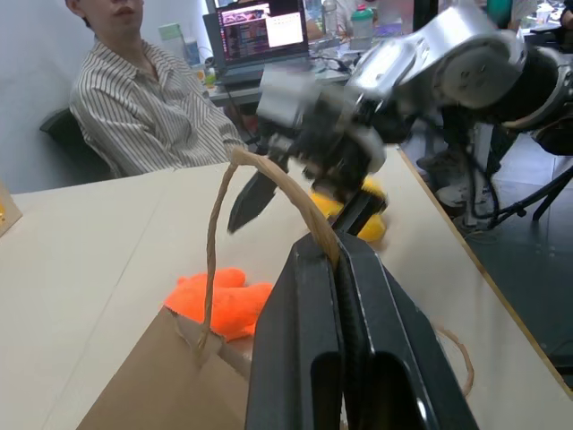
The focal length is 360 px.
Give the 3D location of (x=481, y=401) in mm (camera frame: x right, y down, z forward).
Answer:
(150, 145, 273)

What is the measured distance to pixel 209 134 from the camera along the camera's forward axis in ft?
3.33

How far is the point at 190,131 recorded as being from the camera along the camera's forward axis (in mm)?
977

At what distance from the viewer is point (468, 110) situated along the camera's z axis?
0.30m

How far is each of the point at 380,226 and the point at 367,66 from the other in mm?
201

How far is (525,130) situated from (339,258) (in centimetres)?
31.9

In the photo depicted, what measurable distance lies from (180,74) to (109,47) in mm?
190

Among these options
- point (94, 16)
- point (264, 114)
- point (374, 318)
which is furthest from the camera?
point (94, 16)

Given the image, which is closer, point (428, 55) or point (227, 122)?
point (428, 55)

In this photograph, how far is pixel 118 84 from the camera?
872 mm

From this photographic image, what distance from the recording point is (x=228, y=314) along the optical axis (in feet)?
1.04

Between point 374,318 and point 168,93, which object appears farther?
point 168,93

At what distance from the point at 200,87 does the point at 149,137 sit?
0.28 meters

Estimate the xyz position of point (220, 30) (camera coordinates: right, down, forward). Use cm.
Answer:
(-23.8, -65.5, 123.4)

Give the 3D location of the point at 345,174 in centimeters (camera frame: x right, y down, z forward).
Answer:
(4.3, -3.2, 26.6)

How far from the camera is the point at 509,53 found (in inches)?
10.49

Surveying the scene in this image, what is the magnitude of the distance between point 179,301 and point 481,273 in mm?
311

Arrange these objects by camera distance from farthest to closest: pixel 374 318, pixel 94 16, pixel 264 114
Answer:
1. pixel 94 16
2. pixel 264 114
3. pixel 374 318

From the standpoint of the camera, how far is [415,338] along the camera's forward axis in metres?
0.06

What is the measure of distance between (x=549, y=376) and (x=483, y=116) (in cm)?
21.9

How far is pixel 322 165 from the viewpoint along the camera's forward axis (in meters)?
0.26

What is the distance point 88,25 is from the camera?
2.908 ft

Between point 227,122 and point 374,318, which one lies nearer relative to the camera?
point 374,318
